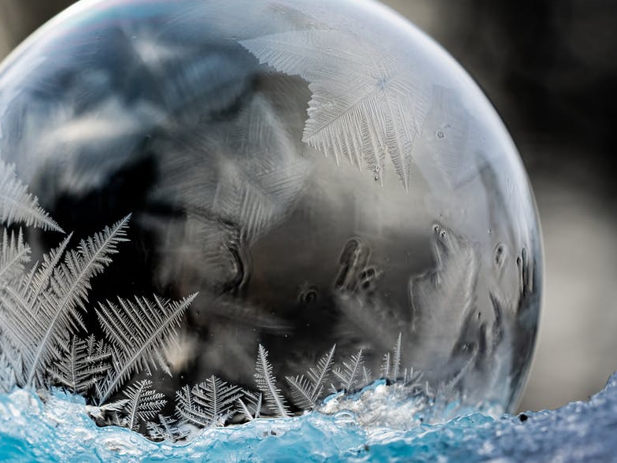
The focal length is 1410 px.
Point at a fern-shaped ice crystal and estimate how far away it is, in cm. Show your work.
Location: (350, 97)
Edge pixels: (267, 35), (411, 150)
Size in pixels = √((411 − 267)² + (150 − 35)²) = 184 px
Actual size ≈ 1.6 cm
Distance from the camera = focal length × actual size ÷ size in pixels = 1410 × 1.6 ÷ 184 = 12.3 cm
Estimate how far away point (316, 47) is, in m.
0.12
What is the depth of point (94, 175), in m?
0.12
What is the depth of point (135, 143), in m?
0.12
